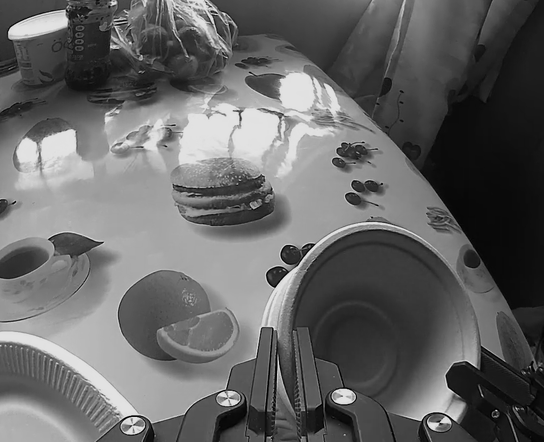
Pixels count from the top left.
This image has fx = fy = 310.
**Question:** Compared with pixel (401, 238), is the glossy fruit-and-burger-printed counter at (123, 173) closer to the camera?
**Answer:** no

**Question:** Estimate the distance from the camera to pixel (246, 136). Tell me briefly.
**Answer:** About 33.8 cm from the camera.

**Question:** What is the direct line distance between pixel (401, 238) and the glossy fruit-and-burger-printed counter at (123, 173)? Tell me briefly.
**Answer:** Close to 23.2 cm.

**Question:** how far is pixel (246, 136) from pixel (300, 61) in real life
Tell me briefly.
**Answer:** About 28.4 cm, straight-line.

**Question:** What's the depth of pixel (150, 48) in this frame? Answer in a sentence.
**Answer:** I'd say 34.3 cm.

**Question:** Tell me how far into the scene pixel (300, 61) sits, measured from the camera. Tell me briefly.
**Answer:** Approximately 52.0 cm.

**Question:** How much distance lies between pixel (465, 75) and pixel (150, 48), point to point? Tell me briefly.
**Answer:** About 57.9 cm apart.

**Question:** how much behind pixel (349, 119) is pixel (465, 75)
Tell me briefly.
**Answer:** About 6.9 cm.

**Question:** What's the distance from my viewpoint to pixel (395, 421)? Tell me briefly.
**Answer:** 6.7 cm from the camera.

